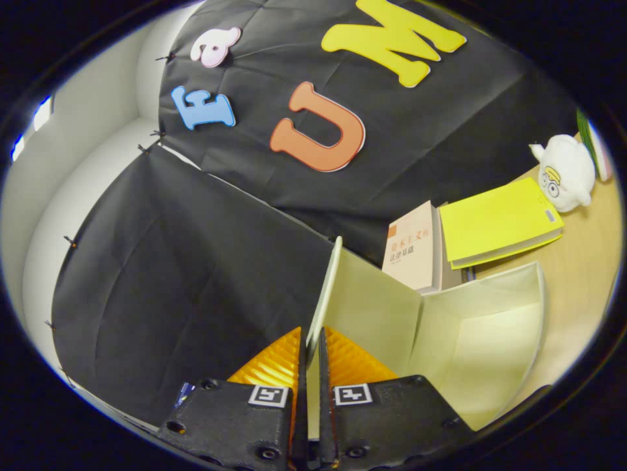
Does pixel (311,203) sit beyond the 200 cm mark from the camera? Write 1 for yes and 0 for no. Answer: 0
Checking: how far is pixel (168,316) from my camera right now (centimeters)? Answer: Somewhere near 65.4 cm.
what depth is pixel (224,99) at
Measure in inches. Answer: Depth: 21.7 in.
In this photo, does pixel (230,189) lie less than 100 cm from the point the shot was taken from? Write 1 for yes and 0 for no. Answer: 1
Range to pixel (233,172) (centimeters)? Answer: Roughly 83.0 cm from the viewpoint.
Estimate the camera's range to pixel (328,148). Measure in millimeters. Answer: I'd estimate 621 mm.
